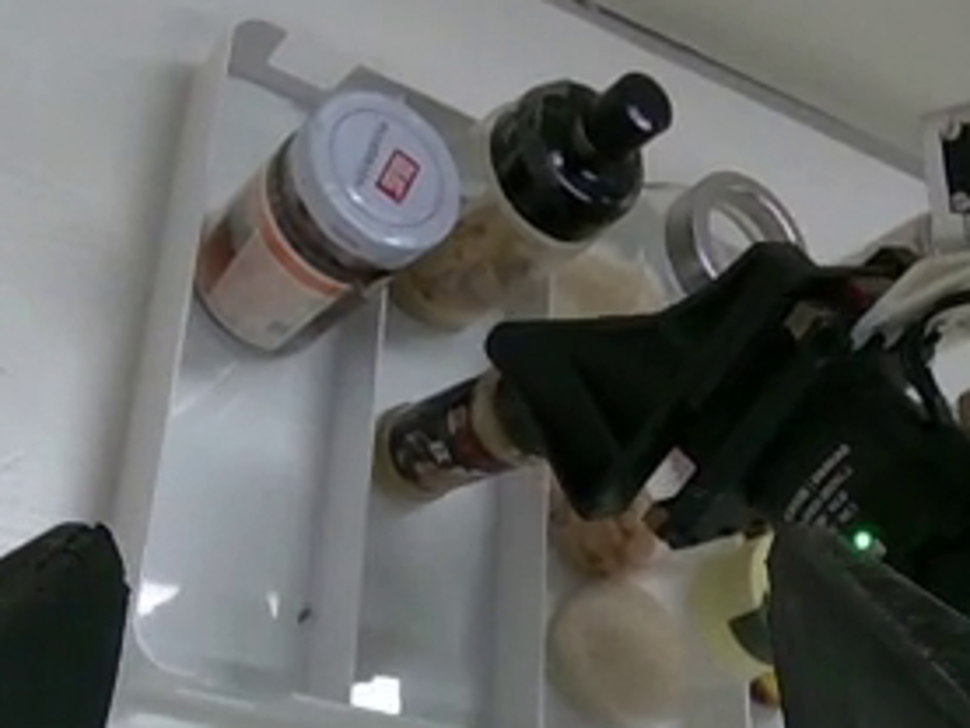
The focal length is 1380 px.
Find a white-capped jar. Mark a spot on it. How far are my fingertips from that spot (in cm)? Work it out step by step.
Where the fingertips would meet: at (442, 550), depth ≈ 14.9 cm
White-capped jar: at (351, 204), depth ≈ 45.0 cm
Forward = object depth − fingertip depth = 45.0 − 14.9 = 30.1 cm
Right of the fingertips ≈ -4.2 cm
Down from the fingertips ≈ -8.1 cm
Distance = √(forward² + right² + down²) = √(30.1² + (-4.2)² + (-8.1)²) = 31.5 cm
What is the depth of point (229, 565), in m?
0.482
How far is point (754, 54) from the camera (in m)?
0.797
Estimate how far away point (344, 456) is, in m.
0.518
